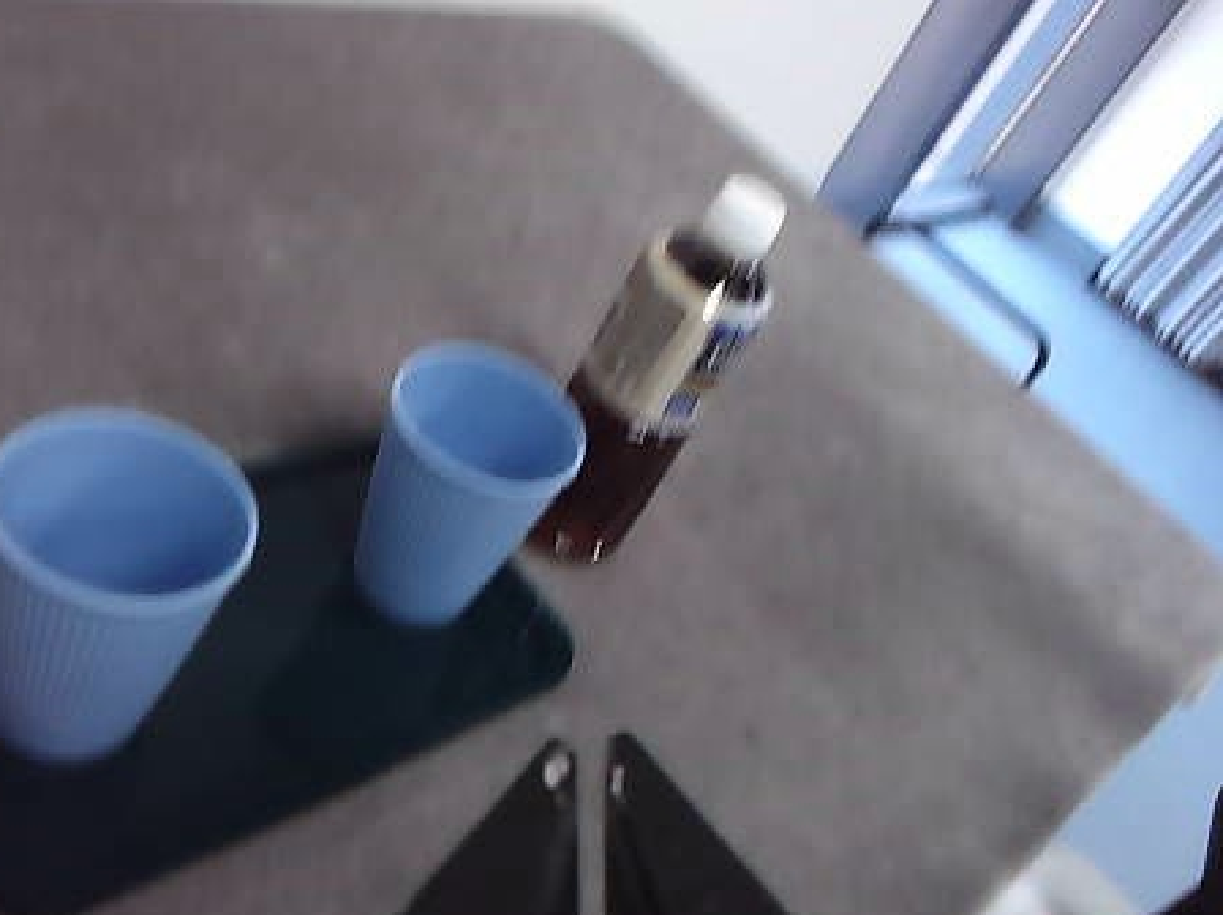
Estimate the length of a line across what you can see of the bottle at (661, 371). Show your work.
Physical span ≈ 5.6 cm
Opposite edges: (600, 332), (703, 399)
Span in the image = √((703 − 600)² + (399 − 332)²) = 123 px
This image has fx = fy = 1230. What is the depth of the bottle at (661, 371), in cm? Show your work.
Distance from the camera = focal length × physical span ÷ span in the image = 1230 × 5.6 ÷ 123 = 56.0 cm
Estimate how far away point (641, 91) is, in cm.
111.0
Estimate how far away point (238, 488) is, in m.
0.42
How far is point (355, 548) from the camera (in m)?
0.57
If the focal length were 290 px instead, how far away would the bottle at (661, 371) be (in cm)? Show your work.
Distance from the camera = focal length × physical span ÷ span in the image = 290 × 5.6 ÷ 123 = 13.2 cm
